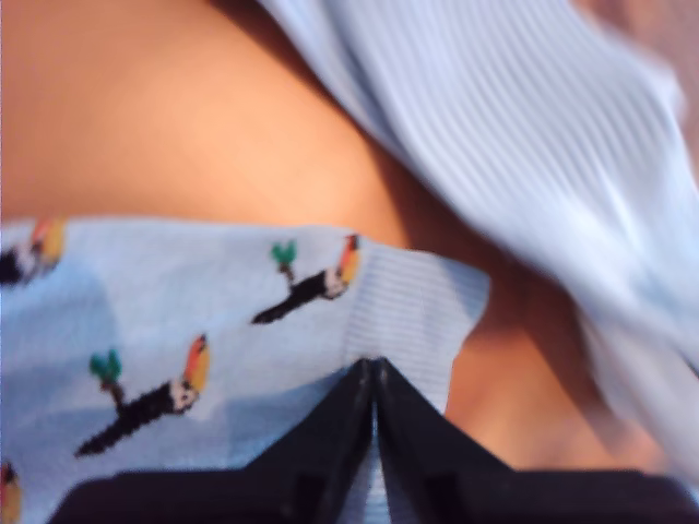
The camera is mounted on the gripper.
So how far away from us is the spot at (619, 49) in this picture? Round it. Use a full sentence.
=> Measured from the camera, the spot at (619, 49) is 14 centimeters away.
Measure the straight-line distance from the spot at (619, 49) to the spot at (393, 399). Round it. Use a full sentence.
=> Measured point to point, the spot at (619, 49) and the spot at (393, 399) are 11 centimeters apart.
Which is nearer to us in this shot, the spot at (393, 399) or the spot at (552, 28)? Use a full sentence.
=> Out of the spot at (393, 399) and the spot at (552, 28), closest to the camera is the spot at (393, 399).
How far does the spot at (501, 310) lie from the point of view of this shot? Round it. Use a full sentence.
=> The camera sees the spot at (501, 310) at a depth of 15 centimeters.
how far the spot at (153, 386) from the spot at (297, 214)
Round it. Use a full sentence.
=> The Euclidean distance from the spot at (153, 386) to the spot at (297, 214) measures 5 centimeters.
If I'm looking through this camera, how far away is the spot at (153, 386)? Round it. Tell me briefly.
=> The depth of the spot at (153, 386) is 11 centimeters.
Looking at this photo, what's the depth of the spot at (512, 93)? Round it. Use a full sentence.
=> The spot at (512, 93) appears at a camera distance of 13 centimeters.
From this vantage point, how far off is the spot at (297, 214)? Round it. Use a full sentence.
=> In camera coordinates, the spot at (297, 214) has a depth of 12 centimeters.
